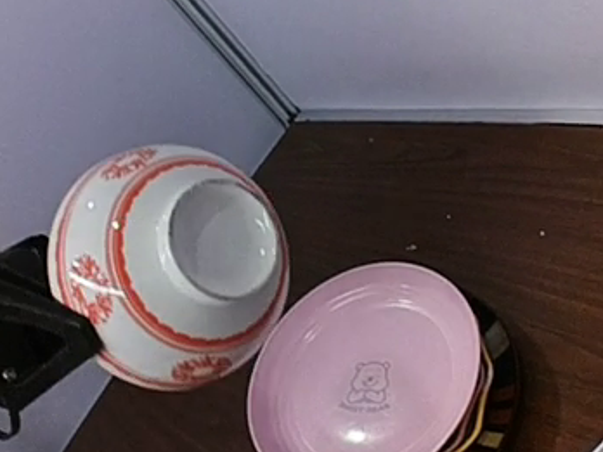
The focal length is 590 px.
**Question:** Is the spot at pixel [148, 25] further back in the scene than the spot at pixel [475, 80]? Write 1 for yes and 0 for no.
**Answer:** 1

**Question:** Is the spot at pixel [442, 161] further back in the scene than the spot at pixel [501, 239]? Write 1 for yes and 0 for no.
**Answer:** 1

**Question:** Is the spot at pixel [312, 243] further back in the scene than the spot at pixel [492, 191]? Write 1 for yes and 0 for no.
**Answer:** 1

